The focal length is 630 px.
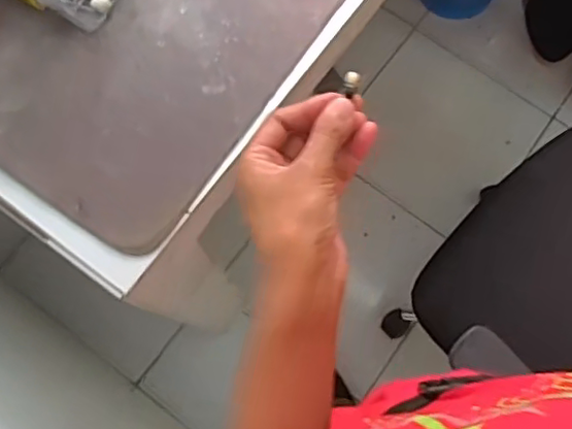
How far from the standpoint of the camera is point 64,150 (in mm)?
656

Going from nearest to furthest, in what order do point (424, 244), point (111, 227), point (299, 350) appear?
point (299, 350) → point (111, 227) → point (424, 244)

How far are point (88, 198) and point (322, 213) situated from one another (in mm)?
367

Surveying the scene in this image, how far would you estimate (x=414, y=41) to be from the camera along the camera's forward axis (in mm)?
1540

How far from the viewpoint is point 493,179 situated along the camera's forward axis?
1.439 m

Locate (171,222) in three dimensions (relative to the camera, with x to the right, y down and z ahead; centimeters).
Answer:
(-11.3, 0.5, 64.2)

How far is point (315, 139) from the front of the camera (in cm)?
37.6

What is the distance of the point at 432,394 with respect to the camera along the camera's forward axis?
45.7 cm

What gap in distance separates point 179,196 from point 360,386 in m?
0.815

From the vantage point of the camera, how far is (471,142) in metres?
1.470

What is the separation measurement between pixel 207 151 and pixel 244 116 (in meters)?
0.055

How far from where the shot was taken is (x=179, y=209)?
0.644 m

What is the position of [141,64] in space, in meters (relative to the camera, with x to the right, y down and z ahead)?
(-0.154, -0.164, 0.677)

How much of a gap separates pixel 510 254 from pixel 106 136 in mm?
755

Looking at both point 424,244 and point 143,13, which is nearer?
point 143,13

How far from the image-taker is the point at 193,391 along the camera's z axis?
133.2 cm

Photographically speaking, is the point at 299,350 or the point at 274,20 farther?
the point at 274,20

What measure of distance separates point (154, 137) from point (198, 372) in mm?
806

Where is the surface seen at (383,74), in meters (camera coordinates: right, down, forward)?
(0.244, -0.348, 1.525)

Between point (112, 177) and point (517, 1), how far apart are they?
1.262 m

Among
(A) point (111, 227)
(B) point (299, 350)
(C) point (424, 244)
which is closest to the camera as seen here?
(B) point (299, 350)

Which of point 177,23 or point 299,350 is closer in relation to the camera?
point 299,350

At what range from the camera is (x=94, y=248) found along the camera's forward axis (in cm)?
64.2
